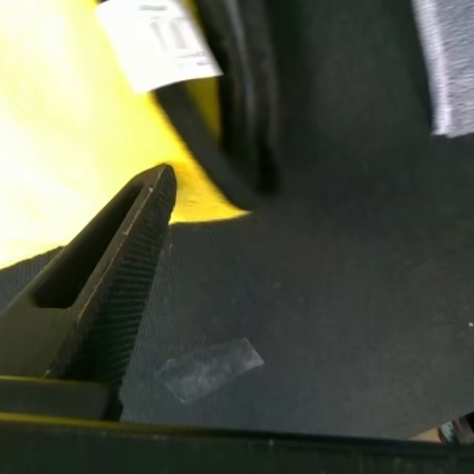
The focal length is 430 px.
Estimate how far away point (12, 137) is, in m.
0.140
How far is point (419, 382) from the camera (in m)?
0.272
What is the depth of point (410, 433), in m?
0.297
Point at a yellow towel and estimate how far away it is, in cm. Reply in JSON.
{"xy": [66, 123], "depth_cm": 13.0}
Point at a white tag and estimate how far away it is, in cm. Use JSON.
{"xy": [165, 57], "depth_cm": 11.3}
